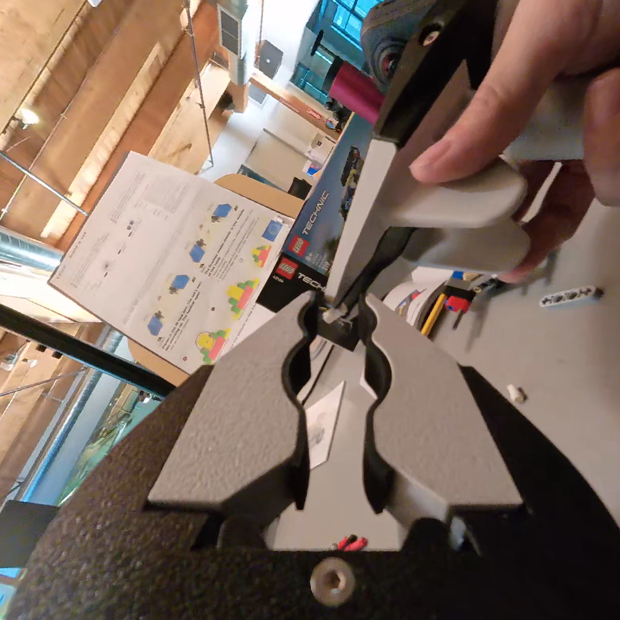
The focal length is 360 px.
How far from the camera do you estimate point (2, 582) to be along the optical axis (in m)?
4.705

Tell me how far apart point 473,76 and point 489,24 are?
1.6cm

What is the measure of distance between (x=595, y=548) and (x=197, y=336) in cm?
55.4

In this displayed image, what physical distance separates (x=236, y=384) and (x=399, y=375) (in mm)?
41

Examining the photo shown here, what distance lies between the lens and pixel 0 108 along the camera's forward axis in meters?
2.980

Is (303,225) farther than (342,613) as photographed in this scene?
Yes

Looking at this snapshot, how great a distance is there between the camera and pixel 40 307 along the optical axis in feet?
13.772

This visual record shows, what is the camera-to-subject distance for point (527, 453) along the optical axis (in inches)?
2.66

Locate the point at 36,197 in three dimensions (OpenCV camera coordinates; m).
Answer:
(-2.805, -1.135, 4.069)

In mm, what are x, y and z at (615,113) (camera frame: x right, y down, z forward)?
(93, -59, 107)

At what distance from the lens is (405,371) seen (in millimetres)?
91

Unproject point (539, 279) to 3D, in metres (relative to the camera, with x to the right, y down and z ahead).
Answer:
(0.140, -0.017, 0.211)

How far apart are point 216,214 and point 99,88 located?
4725 mm

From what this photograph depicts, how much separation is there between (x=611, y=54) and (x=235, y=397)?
0.158 metres

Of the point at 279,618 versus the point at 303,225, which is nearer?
the point at 279,618

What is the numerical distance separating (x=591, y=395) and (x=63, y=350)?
0.998 meters

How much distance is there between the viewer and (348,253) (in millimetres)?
140

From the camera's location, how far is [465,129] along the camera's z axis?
115 millimetres

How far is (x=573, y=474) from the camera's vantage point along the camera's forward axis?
63 millimetres

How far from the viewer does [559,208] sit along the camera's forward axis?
0.150 meters
